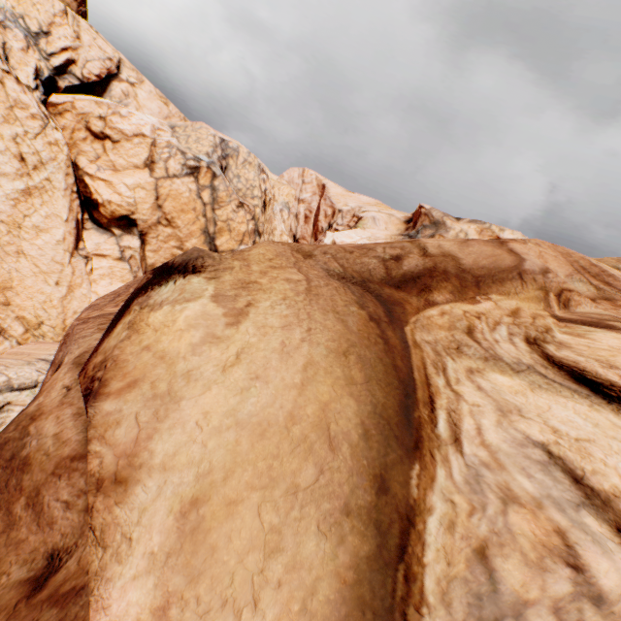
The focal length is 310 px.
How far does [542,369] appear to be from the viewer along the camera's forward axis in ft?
13.1

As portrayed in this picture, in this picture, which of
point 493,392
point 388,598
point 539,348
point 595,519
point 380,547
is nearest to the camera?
point 388,598

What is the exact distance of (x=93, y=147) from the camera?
2419 centimetres

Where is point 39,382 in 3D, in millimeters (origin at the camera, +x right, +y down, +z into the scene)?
(-13688, 3649, 15672)

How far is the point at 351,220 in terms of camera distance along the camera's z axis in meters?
41.4

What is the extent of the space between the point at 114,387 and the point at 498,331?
4879 mm

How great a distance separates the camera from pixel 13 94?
18.9 metres

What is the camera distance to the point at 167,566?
1.62 metres

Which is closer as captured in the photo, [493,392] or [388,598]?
[388,598]

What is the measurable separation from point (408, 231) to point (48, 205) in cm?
3545

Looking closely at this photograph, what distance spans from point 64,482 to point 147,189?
27.0 m

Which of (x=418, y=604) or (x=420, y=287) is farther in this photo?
(x=420, y=287)

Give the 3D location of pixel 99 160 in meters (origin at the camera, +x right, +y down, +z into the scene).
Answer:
(-16.57, -11.77, 24.38)

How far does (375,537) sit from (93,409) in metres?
2.05

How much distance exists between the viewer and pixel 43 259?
66.3 feet

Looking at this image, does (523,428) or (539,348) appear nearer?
(523,428)

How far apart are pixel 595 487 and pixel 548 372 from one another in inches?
74.0

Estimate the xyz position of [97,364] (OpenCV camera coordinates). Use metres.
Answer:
(-1.86, 0.47, 2.71)

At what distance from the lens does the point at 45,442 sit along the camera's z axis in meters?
4.46

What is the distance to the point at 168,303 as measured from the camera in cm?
292

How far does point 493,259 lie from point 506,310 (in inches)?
46.4

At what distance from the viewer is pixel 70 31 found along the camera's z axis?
23.0 metres

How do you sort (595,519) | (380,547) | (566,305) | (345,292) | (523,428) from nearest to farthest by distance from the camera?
1. (380,547)
2. (595,519)
3. (523,428)
4. (345,292)
5. (566,305)
